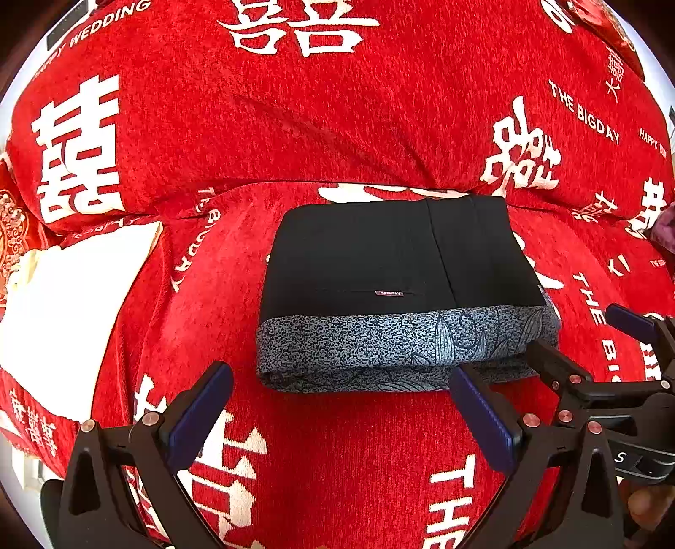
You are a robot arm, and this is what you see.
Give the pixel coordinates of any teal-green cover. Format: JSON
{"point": null}
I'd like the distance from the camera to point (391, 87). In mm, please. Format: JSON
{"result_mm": 265}
